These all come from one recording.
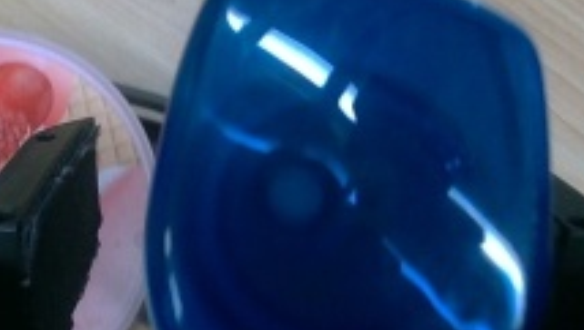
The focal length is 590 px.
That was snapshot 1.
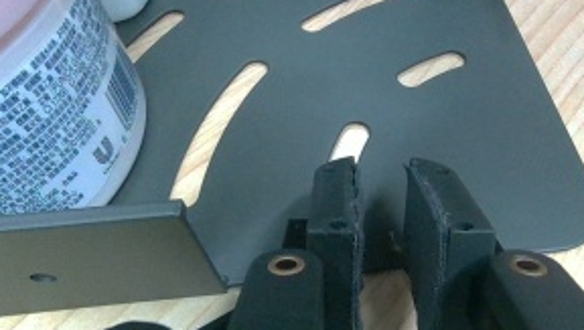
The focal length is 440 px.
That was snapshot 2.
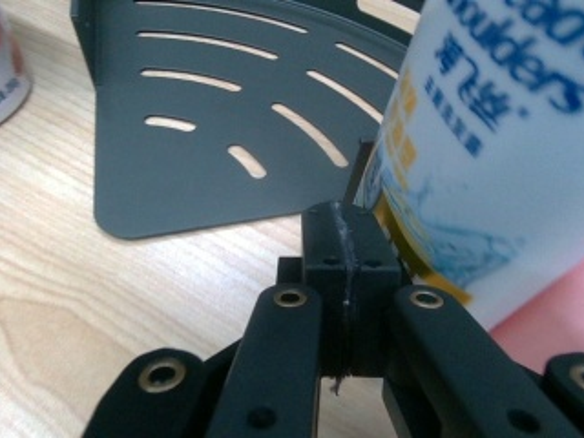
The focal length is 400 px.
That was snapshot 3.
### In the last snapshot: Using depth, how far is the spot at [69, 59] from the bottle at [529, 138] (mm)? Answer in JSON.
{"answer_mm": 242}

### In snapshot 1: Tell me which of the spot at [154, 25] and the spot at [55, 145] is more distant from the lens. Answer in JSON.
{"answer": "spot at [154, 25]"}

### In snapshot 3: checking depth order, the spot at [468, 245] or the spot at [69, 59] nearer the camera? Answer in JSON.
{"answer": "spot at [468, 245]"}

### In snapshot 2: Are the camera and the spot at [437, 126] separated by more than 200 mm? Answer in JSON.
{"answer": false}

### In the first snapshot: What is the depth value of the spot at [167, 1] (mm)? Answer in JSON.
{"answer_mm": 229}

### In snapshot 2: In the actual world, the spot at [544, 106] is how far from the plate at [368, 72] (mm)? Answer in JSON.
{"answer_mm": 57}

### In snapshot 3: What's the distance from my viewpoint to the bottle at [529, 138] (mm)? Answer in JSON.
{"answer_mm": 56}

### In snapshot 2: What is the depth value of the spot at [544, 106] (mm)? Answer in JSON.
{"answer_mm": 130}

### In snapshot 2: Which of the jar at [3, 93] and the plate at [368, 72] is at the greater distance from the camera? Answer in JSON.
{"answer": "plate"}

